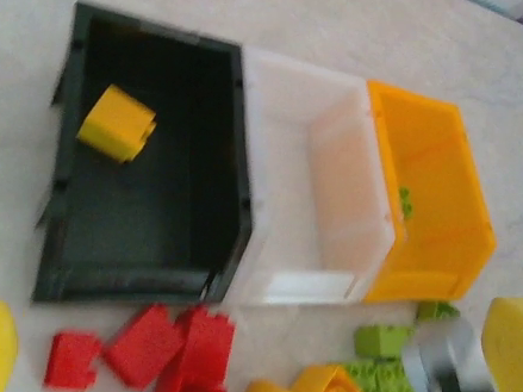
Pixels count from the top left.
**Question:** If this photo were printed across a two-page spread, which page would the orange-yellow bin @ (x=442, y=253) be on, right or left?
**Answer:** right

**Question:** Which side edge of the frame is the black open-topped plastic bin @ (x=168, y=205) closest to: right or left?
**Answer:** left

